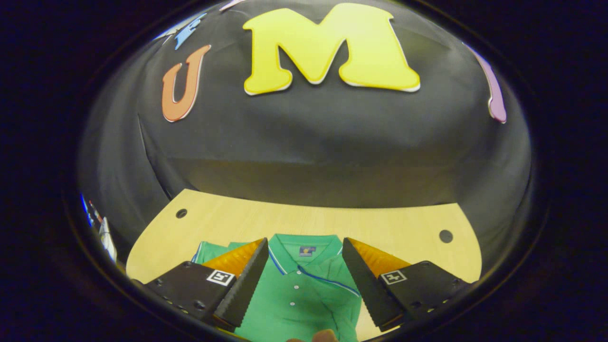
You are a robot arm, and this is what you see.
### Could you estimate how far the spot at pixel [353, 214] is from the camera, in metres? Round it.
0.41

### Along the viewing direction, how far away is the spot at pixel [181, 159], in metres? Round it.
0.41

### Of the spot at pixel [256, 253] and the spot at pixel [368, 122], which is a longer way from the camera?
spot at pixel [368, 122]

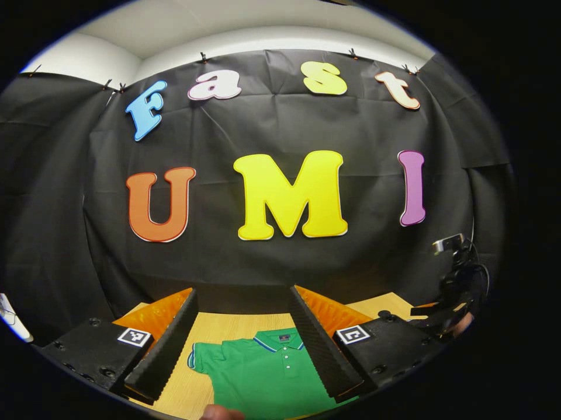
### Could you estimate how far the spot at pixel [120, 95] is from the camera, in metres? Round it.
0.55

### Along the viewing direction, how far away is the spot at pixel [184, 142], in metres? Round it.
0.57

